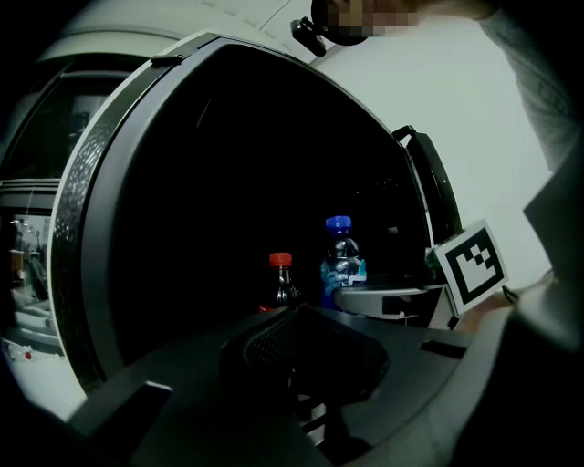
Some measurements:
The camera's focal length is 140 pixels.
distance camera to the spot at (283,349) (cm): 7.8
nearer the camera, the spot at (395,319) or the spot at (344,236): spot at (395,319)
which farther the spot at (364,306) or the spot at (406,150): spot at (406,150)
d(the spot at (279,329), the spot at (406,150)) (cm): 36.1
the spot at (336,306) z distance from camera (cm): 15.6
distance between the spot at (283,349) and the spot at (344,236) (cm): 15.7
